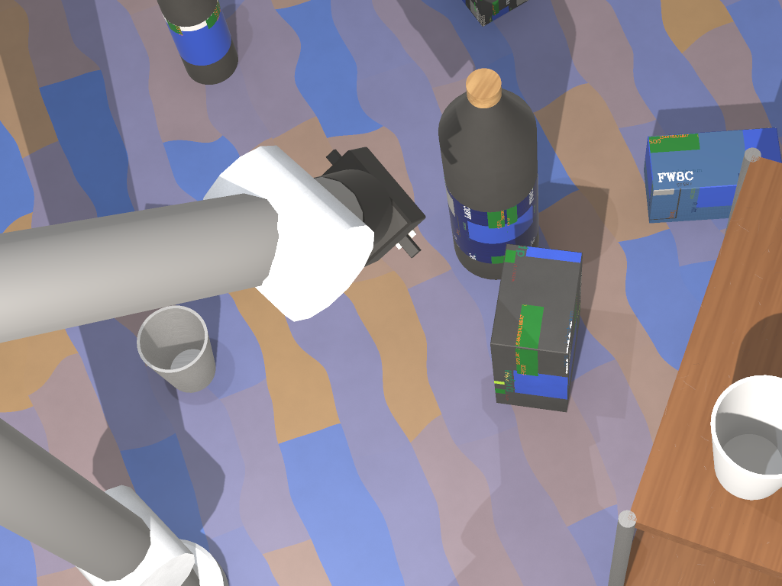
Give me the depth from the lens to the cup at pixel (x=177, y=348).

1.52 meters

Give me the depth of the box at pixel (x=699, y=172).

1.47 meters

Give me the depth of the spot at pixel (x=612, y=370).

1.48 meters

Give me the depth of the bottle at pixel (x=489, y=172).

1.32 meters

